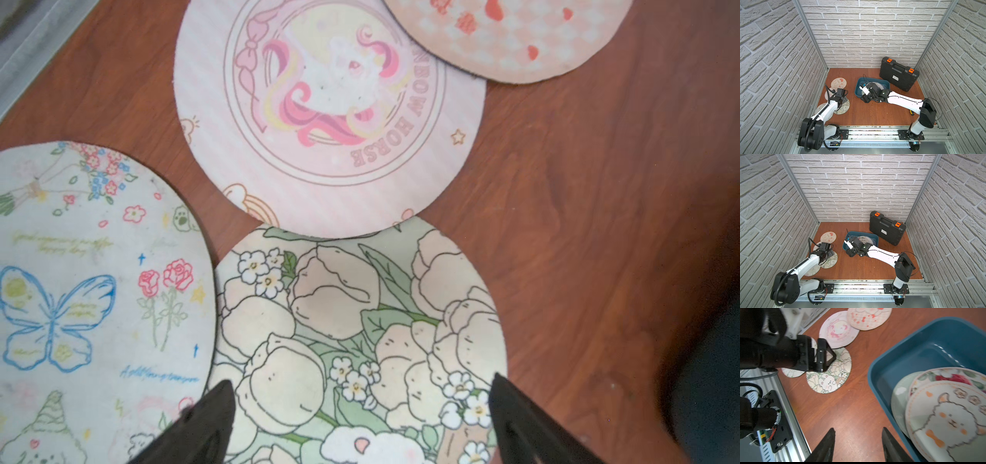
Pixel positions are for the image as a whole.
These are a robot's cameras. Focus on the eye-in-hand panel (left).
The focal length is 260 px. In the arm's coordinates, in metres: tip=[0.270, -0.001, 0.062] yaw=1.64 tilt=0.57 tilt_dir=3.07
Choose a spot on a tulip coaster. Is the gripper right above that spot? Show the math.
Tulip coaster: pixel (359, 341)
Where the gripper would land: (356, 346)
Error right in the image: about 0.002 m
Error up in the image: about 0.002 m
Image right, in the arm's axes = (cos(yaw), sin(yaw)) = (cos(1.64), sin(1.64)) = (-0.069, 0.998)
Image up, in the arm's axes = (-sin(yaw), cos(yaw)) = (-0.998, -0.069)
Move = error right * image right + error up * image up = 0.002 * (-0.069, 0.998) + 0.002 * (-0.998, -0.069) = (-0.002, 0.002) m
New position = tip + move = (0.270, -0.001) + (-0.002, 0.002) = (0.268, 0.001) m
Distance to move = sqrt((-0.002)^2 + 0.002^2) = 0.003 m
Lined up (within 0.02 m)? 0.003 < 0.02, so yes
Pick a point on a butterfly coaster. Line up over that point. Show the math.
Butterfly coaster: pixel (92, 301)
Where the gripper would land: (356, 346)
Error right in the image: about -0.137 m
Error up in the image: about 0.025 m
Image right, in the arm's axes = (cos(yaw), sin(yaw)) = (cos(1.64), sin(1.64)) = (-0.069, 0.998)
Image up, in the arm's axes = (-sin(yaw), cos(yaw)) = (-0.998, -0.069)
Move = error right * image right + error up * image up = -0.137 * (-0.069, 0.998) + 0.025 * (-0.998, -0.069) = (-0.015, -0.138) m
New position = tip + move = (0.270, -0.001) + (-0.015, -0.138) = (0.255, -0.139) m
Distance to move = sqrt((-0.015)^2 + (-0.138)^2) = 0.139 m
Lined up before moving (within 0.02 m)? 0.139 >= 0.02, so no
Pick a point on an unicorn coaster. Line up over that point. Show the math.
Unicorn coaster: pixel (328, 109)
Where the gripper would land: (356, 346)
Error right in the image: about -0.017 m
Error up in the image: about 0.123 m
Image right, in the arm's axes = (cos(yaw), sin(yaw)) = (cos(1.64), sin(1.64)) = (-0.069, 0.998)
Image up, in the arm's axes = (-sin(yaw), cos(yaw)) = (-0.998, -0.069)
Move = error right * image right + error up * image up = -0.017 * (-0.069, 0.998) + 0.123 * (-0.998, -0.069) = (-0.122, -0.025) m
New position = tip + move = (0.270, -0.001) + (-0.122, -0.025) = (0.148, -0.026) m
Distance to move = sqrt((-0.122)^2 + (-0.025)^2) = 0.125 m
Lined up before moving (within 0.02 m)? 0.125 >= 0.02, so no
